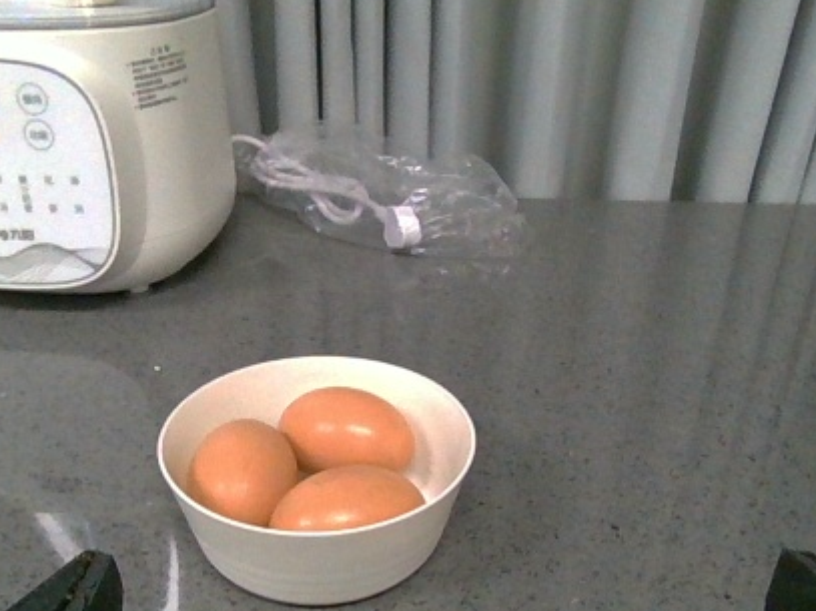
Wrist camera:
Along the gripper's pointing direction, the round white bowl at (313, 557) lies ahead of the fingertips by 123 millimeters.
From the hand's current position, the round white bowl at (313, 557) is to the left.
